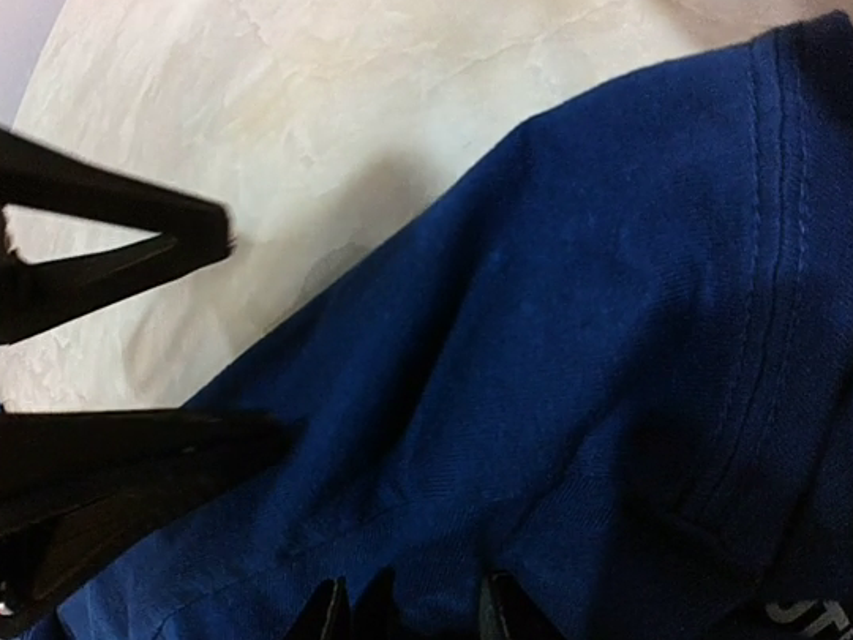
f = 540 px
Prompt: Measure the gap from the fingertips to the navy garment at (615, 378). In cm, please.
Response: 5.6

